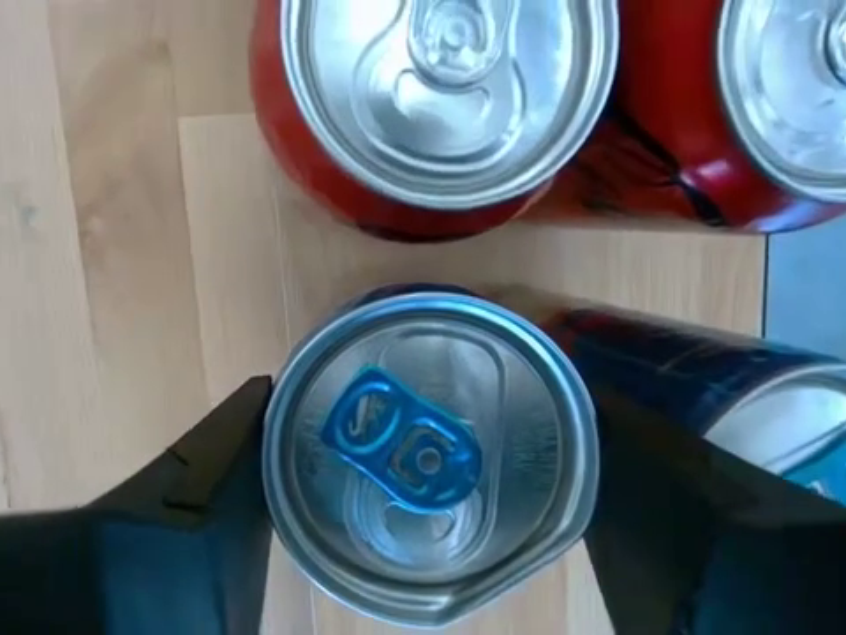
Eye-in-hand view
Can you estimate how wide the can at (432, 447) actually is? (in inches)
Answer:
~1.9 in
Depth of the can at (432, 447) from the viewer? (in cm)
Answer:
~8.2 cm
